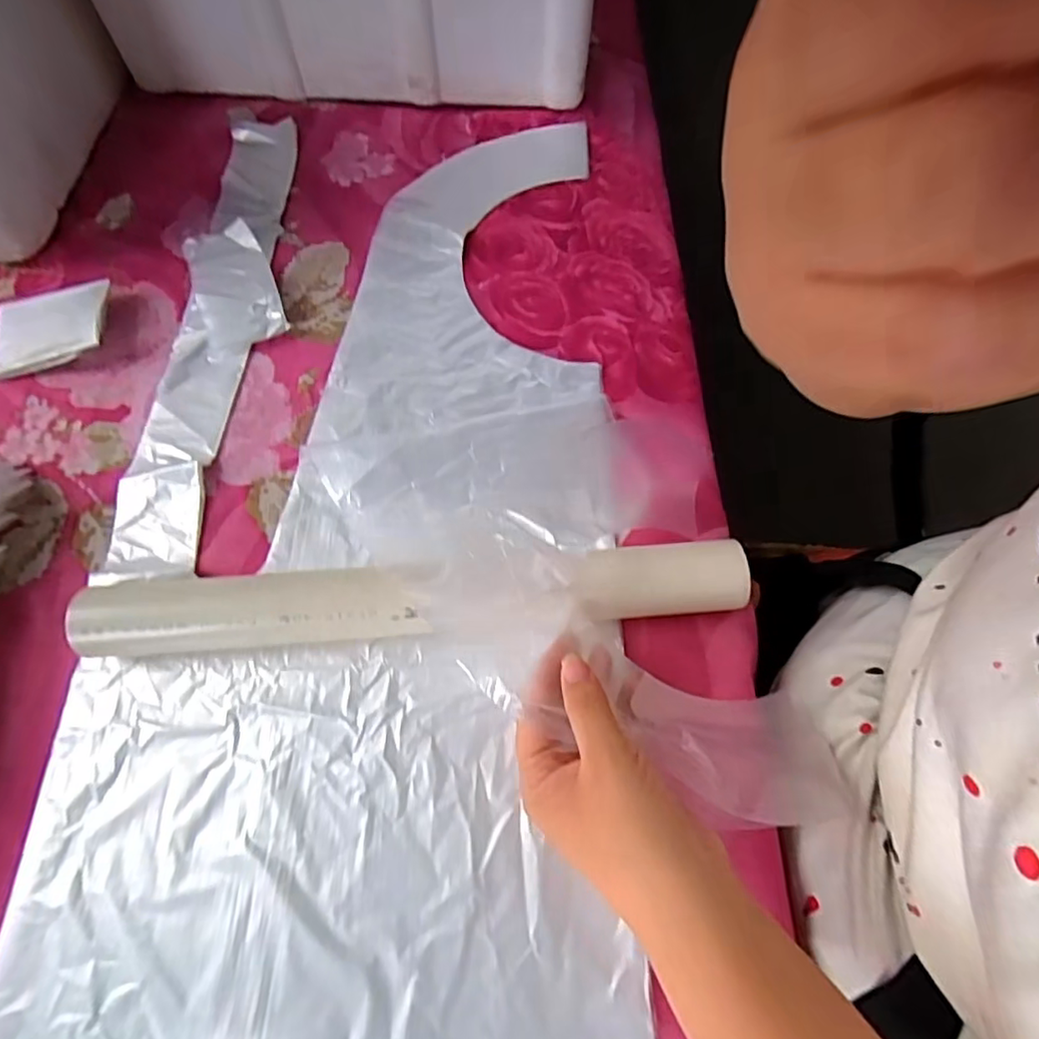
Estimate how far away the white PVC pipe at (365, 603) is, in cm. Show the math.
Edges: (64, 625), (749, 578)
Real span: about 38.0 cm
Span in the image = sqrt((749 - 64)^2 + (625 - 578)^2) = 687 px
Focal length: about 600 px
Distance = focal length * real span / span in the image = 600 * 38.0 / 687 = 33.2 cm
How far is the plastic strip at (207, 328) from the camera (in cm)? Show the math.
Edges: (282, 121), (153, 576)
Real span: about 33.2 cm
Span in the image = sqrt((282 - 153)^2 + (576 - 121)^2) = 473 px
Distance = focal length * real span / span in the image = 600 * 33.2 / 473 = 42.1 cm
